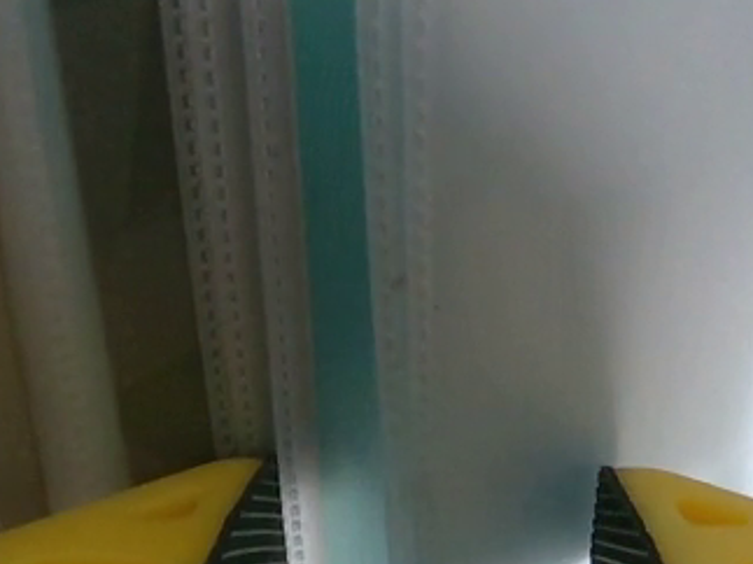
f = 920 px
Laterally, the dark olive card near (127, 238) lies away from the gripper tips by 3 cm left.
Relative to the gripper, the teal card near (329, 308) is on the left.
